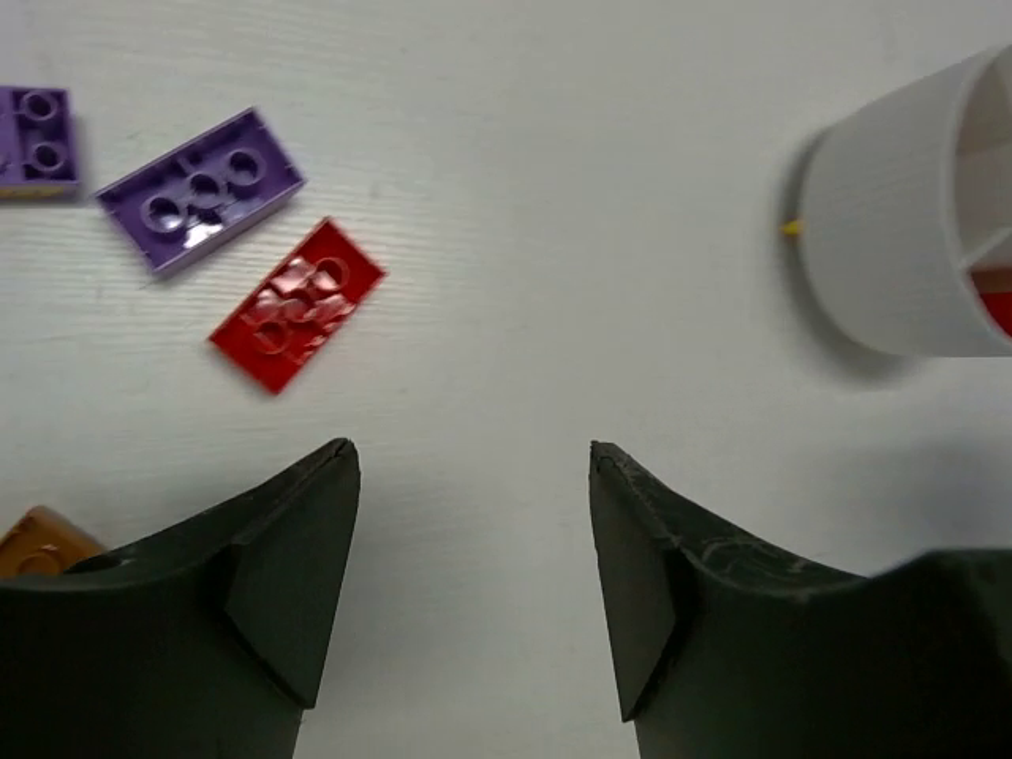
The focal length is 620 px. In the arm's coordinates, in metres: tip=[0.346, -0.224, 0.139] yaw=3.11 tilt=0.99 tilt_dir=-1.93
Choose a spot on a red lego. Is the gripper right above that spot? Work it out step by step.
Red lego: pixel (296, 304)
Spot straight below the gripper: (355, 434)
Error right in the picture ≈ -0.027 m
Error up in the picture ≈ 0.050 m
Picture right, in the arm's axes = (cos(yaw), sin(yaw)) = (cos(3.11), sin(3.11)) = (-1.000, 0.032)
Picture up, in the arm's axes = (-sin(yaw), cos(yaw)) = (-0.032, -1.000)
Move = error right × picture right + error up × picture up = -0.027 × (-1.000, 0.032) + 0.050 × (-0.032, -1.000) = (0.025, -0.051) m
Goal = tip + move = (0.346, -0.224) + (0.025, -0.051) = (0.371, -0.275) m
Distance to move = √(0.025² + (-0.051)²) = 0.057 m
Lined up (within 0.02 m)? 0.057 ≥ 0.02, so no
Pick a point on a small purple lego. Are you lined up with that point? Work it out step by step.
Small purple lego: pixel (35, 135)
Spot straight below the gripper: (355, 434)
Error right in the picture ≈ -0.110 m
Error up in the picture ≈ 0.102 m
Picture right, in the arm's axes = (cos(yaw), sin(yaw)) = (cos(3.11), sin(3.11)) = (-1.000, 0.032)
Picture up, in the arm's axes = (-sin(yaw), cos(yaw)) = (-0.032, -1.000)
Move = error right × picture right + error up × picture up = -0.110 × (-1.000, 0.032) + 0.102 × (-0.032, -1.000) = (0.107, -0.106) m
Goal = tip + move = (0.346, -0.224) + (0.107, -0.106) = (0.453, -0.330) m
Distance to move = √(0.107² + (-0.106)²) = 0.151 m
Lined up (within 0.02 m)? 0.151 ≥ 0.02, so no
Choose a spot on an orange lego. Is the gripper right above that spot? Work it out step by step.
Orange lego: pixel (40, 541)
Spot straight below the gripper: (355, 434)
Error right in the picture ≈ -0.109 m
Error up in the picture ≈ -0.034 m
Picture right, in the arm's axes = (cos(yaw), sin(yaw)) = (cos(3.11), sin(3.11)) = (-1.000, 0.032)
Picture up, in the arm's axes = (-sin(yaw), cos(yaw)) = (-0.032, -1.000)
Move = error right × picture right + error up × picture up = -0.109 × (-1.000, 0.032) + (-0.034) × (-0.032, -1.000) = (0.110, 0.031) m
Goal = tip + move = (0.346, -0.224) + (0.110, 0.031) = (0.456, -0.193) m
Distance to move = √(0.110² + 0.031²) = 0.114 m
Lined up (within 0.02 m)? 0.114 ≥ 0.02, so no
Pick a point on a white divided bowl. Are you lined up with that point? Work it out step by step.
White divided bowl: pixel (902, 237)
Spot straight below the gripper: (355, 434)
Error right in the picture ≈ 0.234 m
Error up in the picture ≈ 0.090 m
Picture right, in the arm's axes = (cos(yaw), sin(yaw)) = (cos(3.11), sin(3.11)) = (-1.000, 0.032)
Picture up, in the arm's axes = (-sin(yaw), cos(yaw)) = (-0.032, -1.000)
Move = error right × picture right + error up × picture up = 0.234 × (-1.000, 0.032) + 0.090 × (-0.032, -1.000) = (-0.237, -0.083) m
Goal = tip + move = (0.346, -0.224) + (-0.237, -0.083) = (0.109, -0.307) m
Distance to move = √((-0.237)² + (-0.083)²) = 0.251 m
Lined up (within 0.02 m)? 0.251 ≥ 0.02, so no
